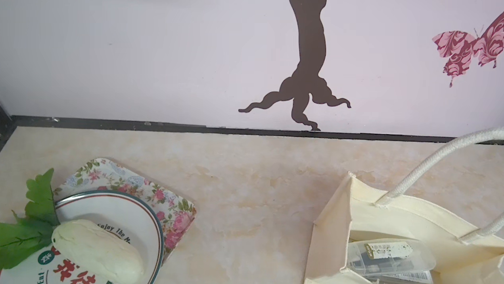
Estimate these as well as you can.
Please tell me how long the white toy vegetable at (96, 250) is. 12.5 cm.
